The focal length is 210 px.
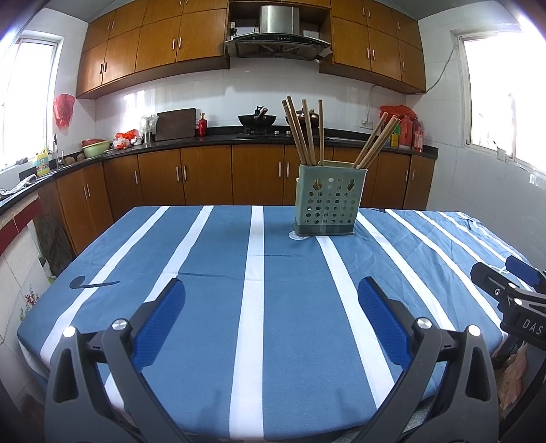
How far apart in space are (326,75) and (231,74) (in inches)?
37.57

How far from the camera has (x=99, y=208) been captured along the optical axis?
1.302 metres

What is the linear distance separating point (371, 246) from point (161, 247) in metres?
0.413

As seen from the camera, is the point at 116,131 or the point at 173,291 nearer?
the point at 173,291

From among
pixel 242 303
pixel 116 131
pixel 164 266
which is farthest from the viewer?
pixel 116 131

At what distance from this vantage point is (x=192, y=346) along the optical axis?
188mm

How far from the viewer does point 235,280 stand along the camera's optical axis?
0.295 metres

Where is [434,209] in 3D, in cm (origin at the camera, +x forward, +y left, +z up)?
(168.3, -167.1, 13.7)

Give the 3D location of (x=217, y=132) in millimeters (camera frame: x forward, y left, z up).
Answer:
(1856, 534, 878)

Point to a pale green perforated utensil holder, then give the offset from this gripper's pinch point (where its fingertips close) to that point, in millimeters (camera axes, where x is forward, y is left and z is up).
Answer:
(328, 201), offset (269, -110, 76)

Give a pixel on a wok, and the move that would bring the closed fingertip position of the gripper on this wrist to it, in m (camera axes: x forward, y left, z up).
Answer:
(258, 122), offset (1.401, 0.111, 0.828)

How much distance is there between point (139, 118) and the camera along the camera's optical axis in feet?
5.524

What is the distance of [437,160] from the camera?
157.2 cm

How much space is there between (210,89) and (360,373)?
7.282 feet

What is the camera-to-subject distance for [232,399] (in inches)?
5.40

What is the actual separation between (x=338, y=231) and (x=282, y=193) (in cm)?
120.6

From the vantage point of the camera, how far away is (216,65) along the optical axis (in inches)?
58.12

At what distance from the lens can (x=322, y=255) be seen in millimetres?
358
